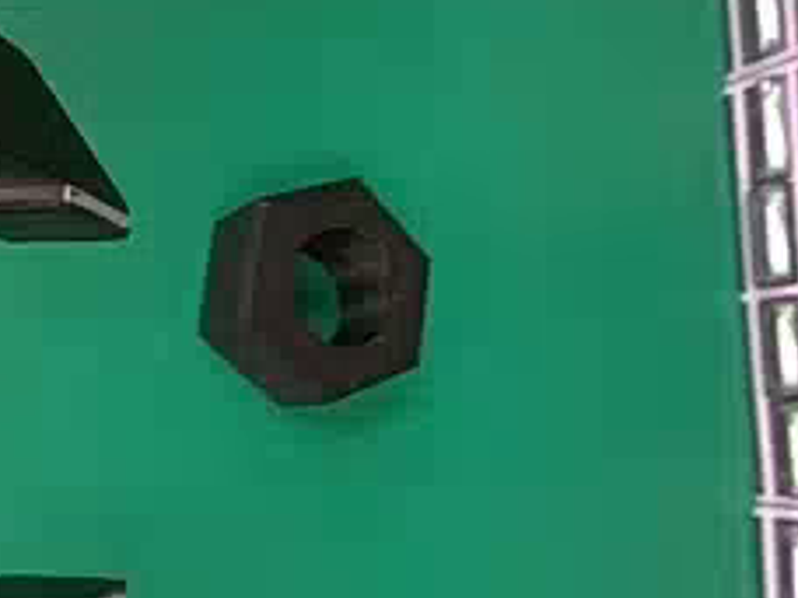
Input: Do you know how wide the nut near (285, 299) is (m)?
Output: 0.094 m
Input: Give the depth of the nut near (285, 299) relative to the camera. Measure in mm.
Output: 298 mm
